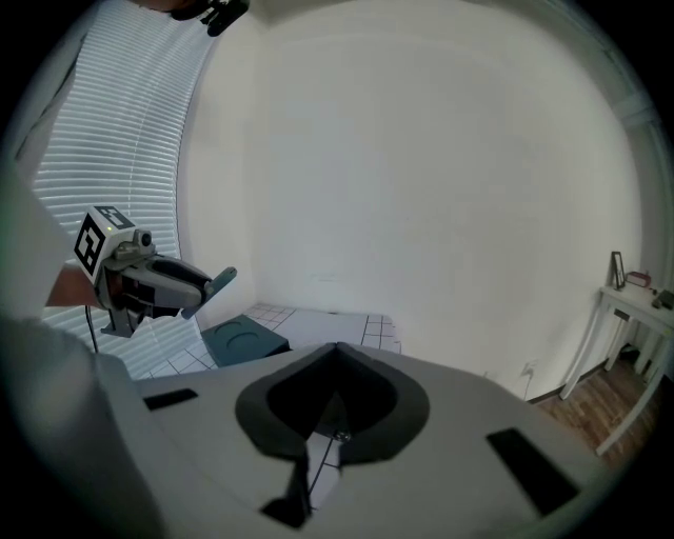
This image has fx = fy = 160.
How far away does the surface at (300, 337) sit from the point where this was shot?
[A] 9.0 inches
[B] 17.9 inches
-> B
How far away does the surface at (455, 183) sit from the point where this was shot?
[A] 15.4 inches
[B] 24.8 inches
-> A
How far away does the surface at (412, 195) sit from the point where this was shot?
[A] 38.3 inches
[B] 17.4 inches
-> B
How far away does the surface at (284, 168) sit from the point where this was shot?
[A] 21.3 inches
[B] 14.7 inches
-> A
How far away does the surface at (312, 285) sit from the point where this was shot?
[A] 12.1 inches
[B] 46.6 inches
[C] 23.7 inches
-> C
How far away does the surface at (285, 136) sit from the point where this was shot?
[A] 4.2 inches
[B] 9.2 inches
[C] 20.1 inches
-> C
